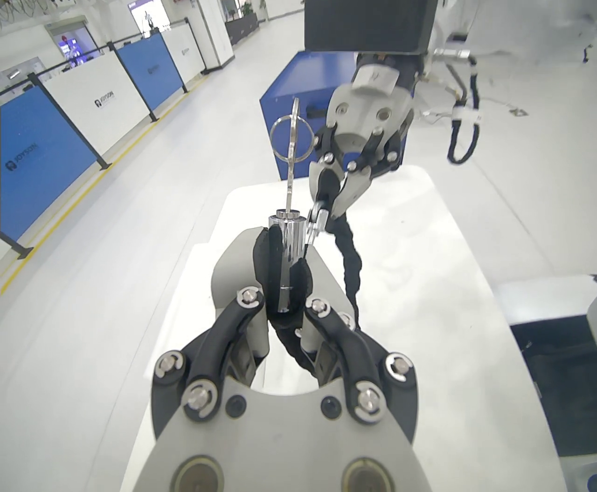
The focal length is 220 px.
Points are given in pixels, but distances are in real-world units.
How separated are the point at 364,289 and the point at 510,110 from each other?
2629 millimetres

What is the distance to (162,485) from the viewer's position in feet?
0.144

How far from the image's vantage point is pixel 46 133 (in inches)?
85.71

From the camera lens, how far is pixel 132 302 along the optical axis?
1.328 m

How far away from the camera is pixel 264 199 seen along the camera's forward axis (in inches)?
27.02

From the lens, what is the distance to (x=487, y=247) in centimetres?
108.8

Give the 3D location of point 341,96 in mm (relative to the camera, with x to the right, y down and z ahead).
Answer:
(52, -144, 204)

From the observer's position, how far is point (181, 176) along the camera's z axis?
2.200 metres

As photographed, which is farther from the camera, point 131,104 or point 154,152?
point 131,104

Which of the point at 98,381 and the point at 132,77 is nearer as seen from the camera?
the point at 98,381

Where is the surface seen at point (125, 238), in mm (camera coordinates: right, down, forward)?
(-1287, -93, 1752)

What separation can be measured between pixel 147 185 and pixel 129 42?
3.048m

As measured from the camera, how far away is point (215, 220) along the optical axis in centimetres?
163.6

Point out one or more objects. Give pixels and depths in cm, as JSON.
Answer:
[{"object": "lock", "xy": [285, 244], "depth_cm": 11.5}]

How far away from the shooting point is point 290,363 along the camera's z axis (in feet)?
1.214

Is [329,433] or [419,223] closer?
[329,433]

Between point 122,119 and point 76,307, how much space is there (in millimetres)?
3033

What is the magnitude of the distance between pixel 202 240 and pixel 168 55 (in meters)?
4.615
